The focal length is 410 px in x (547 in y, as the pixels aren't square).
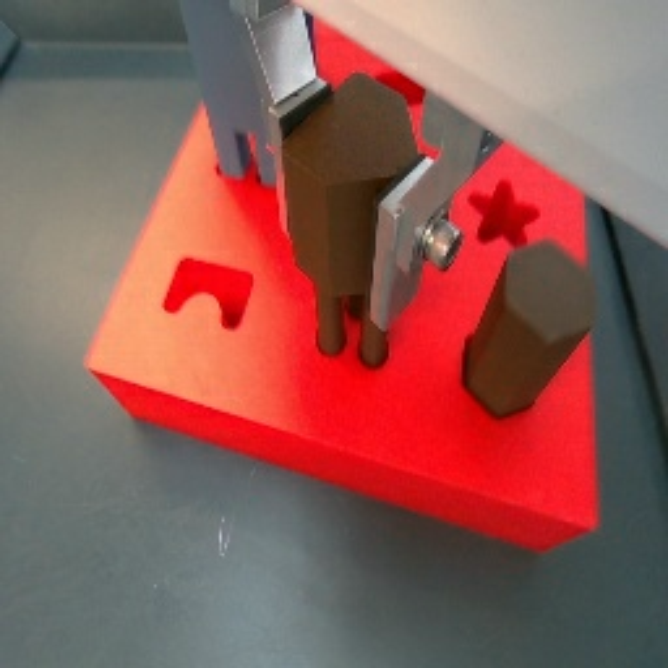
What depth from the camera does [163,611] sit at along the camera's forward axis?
7.72 inches

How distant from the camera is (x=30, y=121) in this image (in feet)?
1.097

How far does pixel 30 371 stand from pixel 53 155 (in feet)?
0.481

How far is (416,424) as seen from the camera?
0.176 metres

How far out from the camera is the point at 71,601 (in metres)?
0.199

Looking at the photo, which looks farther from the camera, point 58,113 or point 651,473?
point 58,113

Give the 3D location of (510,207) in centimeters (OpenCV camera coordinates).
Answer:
(10.3, -5.3, 22.8)

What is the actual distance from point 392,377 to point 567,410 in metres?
0.076

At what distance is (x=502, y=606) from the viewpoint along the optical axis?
0.630ft

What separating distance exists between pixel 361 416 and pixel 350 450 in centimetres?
1.2

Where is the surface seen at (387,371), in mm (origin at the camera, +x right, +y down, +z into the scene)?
(28, 13, 186)

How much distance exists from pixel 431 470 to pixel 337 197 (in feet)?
0.316

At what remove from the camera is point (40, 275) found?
10.81 inches

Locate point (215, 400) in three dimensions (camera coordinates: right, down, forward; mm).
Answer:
(-50, 22, 183)

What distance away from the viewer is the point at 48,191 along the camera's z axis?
30.3cm

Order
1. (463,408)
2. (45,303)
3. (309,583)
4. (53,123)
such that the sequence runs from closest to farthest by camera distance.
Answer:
(463,408) < (309,583) < (45,303) < (53,123)

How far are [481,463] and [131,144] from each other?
1.006 ft

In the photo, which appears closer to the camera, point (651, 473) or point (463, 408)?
point (463, 408)

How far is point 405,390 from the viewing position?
7.17 inches

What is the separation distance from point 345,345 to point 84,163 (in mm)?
254

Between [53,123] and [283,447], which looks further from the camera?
[53,123]

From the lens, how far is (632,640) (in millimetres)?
185

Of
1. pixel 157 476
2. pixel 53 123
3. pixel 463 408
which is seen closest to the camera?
pixel 463 408
